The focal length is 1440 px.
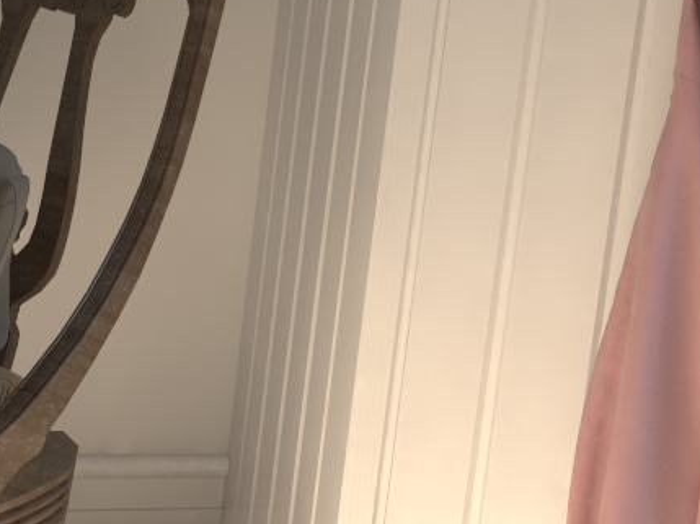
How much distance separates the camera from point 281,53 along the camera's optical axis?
1953mm

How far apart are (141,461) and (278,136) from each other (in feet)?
1.65

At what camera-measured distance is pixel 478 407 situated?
1428mm

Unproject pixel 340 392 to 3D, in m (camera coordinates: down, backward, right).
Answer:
(0.14, -1.55, -0.01)

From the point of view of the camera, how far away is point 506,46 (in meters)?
1.36

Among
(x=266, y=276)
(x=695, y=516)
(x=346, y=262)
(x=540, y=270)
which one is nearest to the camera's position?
(x=695, y=516)

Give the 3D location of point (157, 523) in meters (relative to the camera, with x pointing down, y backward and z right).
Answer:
(0.36, -2.12, -0.27)

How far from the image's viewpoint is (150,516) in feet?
6.95

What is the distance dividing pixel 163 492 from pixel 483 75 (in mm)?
974

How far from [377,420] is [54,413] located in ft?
1.07

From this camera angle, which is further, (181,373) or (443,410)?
(181,373)

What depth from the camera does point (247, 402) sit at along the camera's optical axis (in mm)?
2028

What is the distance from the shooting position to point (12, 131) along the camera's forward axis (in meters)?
1.95

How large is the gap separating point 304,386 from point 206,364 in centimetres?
41

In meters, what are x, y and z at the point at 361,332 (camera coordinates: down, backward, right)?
(0.07, -1.48, 0.01)

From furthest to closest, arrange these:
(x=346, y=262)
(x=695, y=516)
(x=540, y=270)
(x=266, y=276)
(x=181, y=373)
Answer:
1. (x=181, y=373)
2. (x=266, y=276)
3. (x=346, y=262)
4. (x=540, y=270)
5. (x=695, y=516)

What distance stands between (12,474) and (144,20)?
83cm

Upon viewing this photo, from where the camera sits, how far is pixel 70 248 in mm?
2011

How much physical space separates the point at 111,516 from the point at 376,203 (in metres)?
0.84

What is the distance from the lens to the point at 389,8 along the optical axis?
1.45m

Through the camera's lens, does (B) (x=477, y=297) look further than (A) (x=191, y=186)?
No

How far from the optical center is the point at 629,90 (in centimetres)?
130
